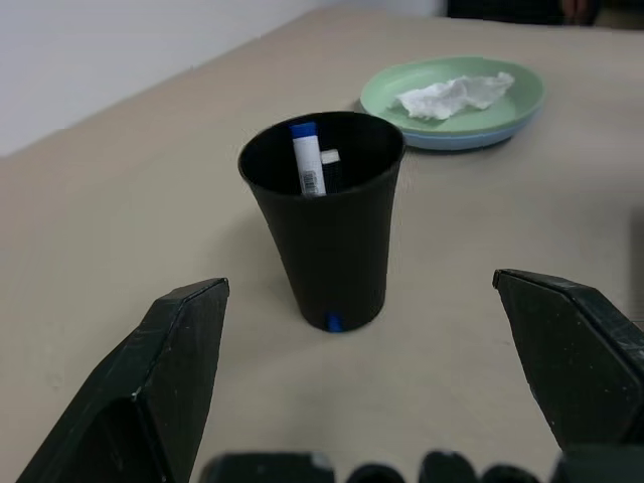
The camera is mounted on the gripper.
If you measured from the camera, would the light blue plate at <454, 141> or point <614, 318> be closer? point <614, 318>
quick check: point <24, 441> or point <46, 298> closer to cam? point <24, 441>
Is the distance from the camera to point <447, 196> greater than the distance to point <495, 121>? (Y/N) N
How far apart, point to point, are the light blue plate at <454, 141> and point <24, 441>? about 37.1cm
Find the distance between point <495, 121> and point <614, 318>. about 37.1cm
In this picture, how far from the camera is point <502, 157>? about 34.9cm
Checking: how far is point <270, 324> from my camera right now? about 25.1cm
